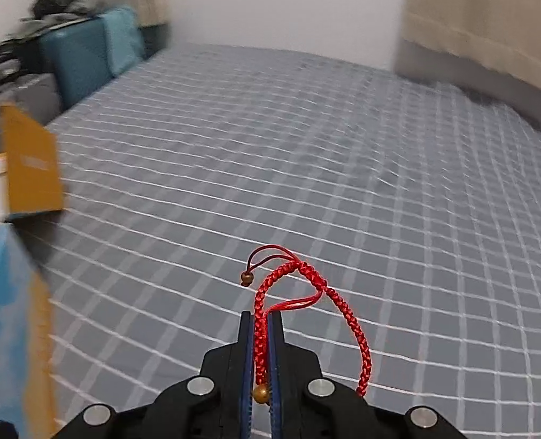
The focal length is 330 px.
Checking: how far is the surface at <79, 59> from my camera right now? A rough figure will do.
Roughly 32 in from the viewpoint.

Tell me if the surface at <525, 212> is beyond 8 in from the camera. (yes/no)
yes

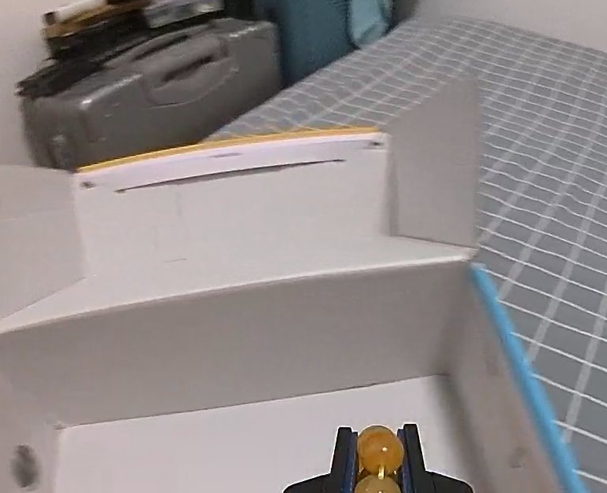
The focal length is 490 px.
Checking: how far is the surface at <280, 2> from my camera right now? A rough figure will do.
Roughly 35 in from the viewpoint.

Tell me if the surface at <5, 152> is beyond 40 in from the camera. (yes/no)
no

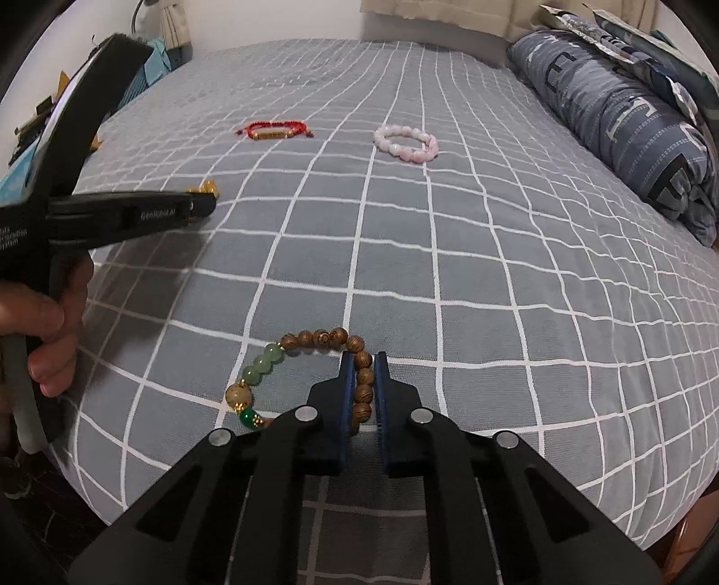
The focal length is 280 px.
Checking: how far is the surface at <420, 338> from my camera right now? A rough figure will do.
Roughly 5 in from the viewpoint.

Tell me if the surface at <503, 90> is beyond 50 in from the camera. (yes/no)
no

